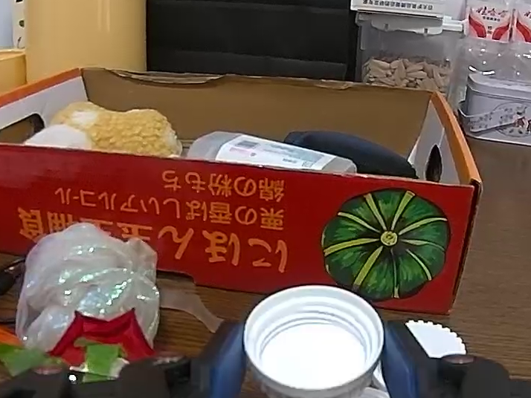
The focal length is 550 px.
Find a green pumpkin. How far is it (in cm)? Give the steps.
Location: (384, 245)
Endpoints: (323, 252), (449, 236)
Apparent size = sqrt((449 - 323)^2 + (252 - 236)^2) = 127 px
True size: about 5.9 cm
Distance = focal length * true size / apparent size = 550 * 5.9 / 127 = 25.6 cm
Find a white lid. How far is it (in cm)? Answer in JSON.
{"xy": [314, 342], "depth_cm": 14.3}
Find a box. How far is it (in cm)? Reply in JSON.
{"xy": [227, 225], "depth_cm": 26.1}
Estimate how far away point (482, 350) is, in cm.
24.5
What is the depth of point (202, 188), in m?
0.254
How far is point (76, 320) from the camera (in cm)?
17.6
